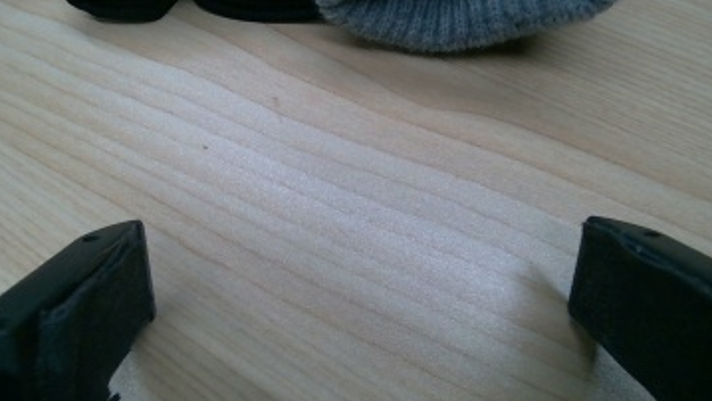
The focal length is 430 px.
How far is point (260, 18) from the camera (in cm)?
13.8
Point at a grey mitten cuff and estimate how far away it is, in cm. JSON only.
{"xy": [425, 8], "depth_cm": 12.0}
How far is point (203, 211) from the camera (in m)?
0.109
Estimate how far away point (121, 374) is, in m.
0.091
